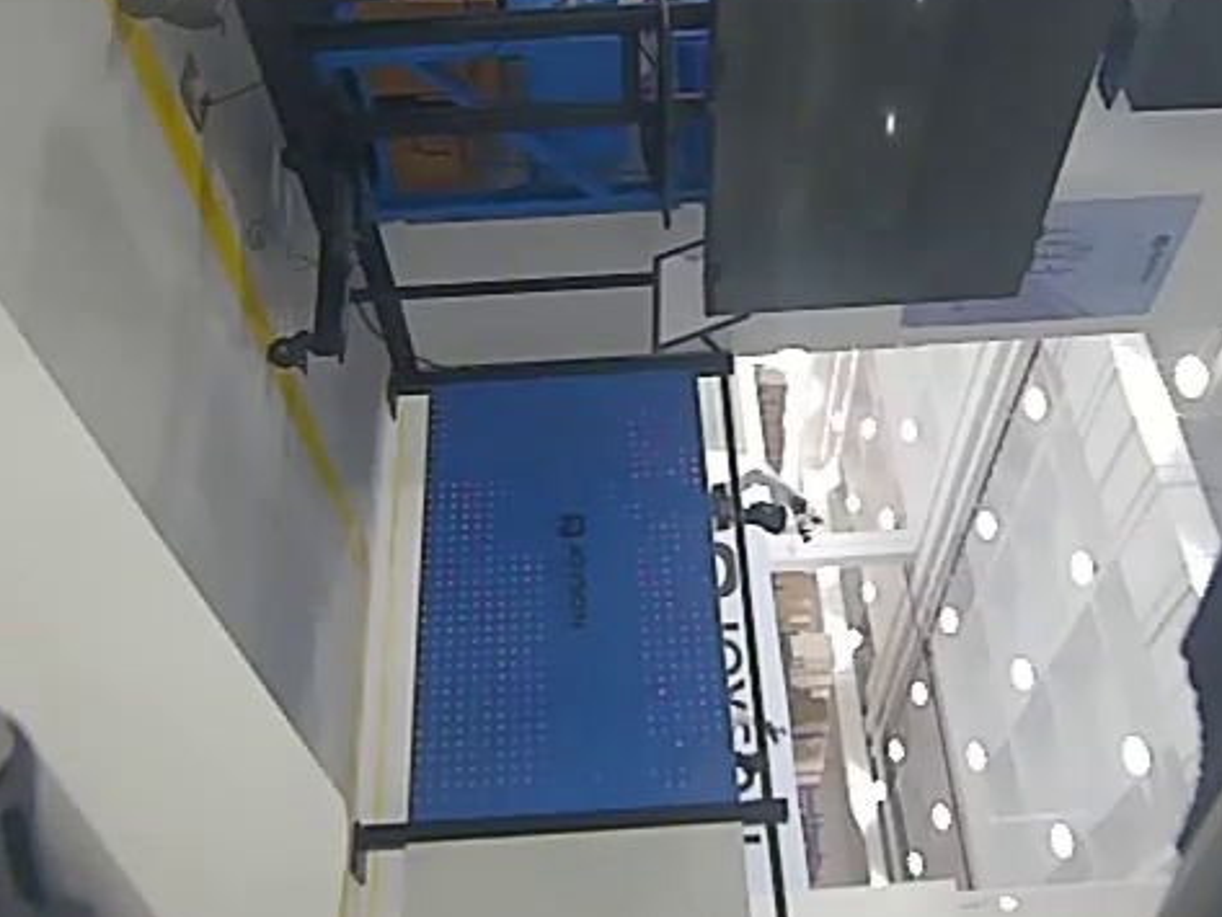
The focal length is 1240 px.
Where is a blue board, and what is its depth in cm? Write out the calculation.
Location: (574, 683)
Edges: (420, 603), (714, 583)
Apparent size = √((714 − 420)² + (603 − 583)²) = 295 px
Actual size ≈ 85.7 cm
Distance from the camera = focal length × actual size / apparent size = 1240 × 85.7 / 295 = 360.2 cm
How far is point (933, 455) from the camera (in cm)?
595.2
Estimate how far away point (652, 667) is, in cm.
349.0
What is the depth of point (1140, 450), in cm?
548.0
